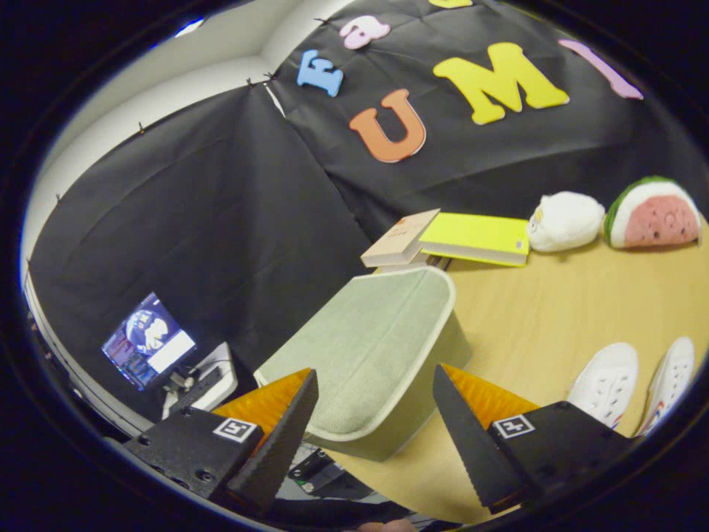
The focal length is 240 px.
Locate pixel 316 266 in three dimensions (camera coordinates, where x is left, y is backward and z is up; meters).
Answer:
(0.181, -1.124, -0.002)

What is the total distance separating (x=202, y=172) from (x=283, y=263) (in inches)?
26.87

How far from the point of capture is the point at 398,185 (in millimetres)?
906

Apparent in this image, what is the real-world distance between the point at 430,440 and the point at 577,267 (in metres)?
0.46

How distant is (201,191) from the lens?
901mm

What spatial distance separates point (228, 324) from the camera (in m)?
0.96

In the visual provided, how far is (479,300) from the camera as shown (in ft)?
1.43

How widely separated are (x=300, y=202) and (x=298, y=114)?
59.4cm

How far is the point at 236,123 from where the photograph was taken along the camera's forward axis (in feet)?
3.06

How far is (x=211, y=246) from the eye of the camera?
0.94 metres

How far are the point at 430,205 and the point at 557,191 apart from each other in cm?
49.3

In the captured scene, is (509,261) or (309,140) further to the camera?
(309,140)

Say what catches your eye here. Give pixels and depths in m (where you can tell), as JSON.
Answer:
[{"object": "wooden table", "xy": [561, 310], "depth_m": 0.274}, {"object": "white plush toy", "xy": [565, 220], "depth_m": 0.333}, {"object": "tan book", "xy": [400, 238], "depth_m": 0.640}, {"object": "lit screen", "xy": [149, 341]}, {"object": "yellow-green book", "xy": [476, 238], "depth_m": 0.498}, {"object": "watermelon-slice plush", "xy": [653, 213]}]

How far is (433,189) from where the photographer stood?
80.9 centimetres

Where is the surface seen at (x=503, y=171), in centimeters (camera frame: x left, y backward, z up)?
(-45.4, -57.9, 34.5)

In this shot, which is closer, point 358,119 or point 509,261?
point 509,261

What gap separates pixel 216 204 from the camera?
3.077 feet

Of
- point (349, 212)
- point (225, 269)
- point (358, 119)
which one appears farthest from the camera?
point (349, 212)
